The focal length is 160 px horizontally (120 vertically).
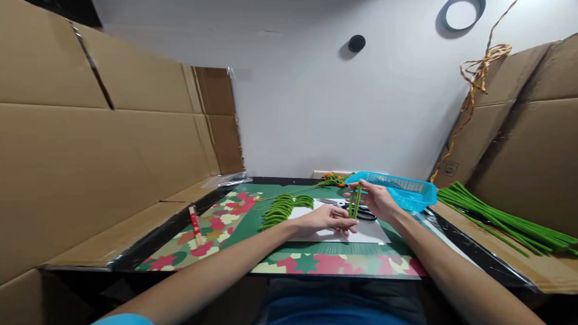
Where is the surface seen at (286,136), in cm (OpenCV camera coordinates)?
(-0.5, -14.8, 68.3)

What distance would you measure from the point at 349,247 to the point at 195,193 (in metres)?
0.544

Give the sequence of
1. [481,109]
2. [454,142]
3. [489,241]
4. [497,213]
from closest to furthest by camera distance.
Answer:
[489,241] → [497,213] → [481,109] → [454,142]

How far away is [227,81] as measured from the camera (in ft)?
2.037

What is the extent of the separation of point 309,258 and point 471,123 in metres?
0.737

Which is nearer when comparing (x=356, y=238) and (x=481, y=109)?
(x=356, y=238)

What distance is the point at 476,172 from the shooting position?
41.7 cm

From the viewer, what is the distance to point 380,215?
1.139 feet

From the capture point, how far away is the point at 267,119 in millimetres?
671

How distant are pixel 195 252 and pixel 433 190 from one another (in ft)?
2.224

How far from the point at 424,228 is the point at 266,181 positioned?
575mm

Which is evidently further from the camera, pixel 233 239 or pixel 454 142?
pixel 454 142

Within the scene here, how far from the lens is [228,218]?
453 millimetres

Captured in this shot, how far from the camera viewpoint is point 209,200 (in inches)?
22.10

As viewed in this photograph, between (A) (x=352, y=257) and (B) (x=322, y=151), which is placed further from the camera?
(B) (x=322, y=151)

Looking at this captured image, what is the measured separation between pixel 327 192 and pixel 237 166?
1.454 ft

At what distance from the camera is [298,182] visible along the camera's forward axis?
2.253ft

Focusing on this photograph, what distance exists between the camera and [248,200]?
0.549 m

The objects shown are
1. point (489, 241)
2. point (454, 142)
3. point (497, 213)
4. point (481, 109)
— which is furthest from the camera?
point (454, 142)

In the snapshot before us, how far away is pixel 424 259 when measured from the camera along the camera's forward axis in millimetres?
239

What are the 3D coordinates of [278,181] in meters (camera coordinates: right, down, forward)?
(-0.039, 0.112, 0.709)

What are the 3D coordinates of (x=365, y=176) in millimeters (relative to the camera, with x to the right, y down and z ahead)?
(340, 85, 650)

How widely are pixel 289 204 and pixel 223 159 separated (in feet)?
1.450
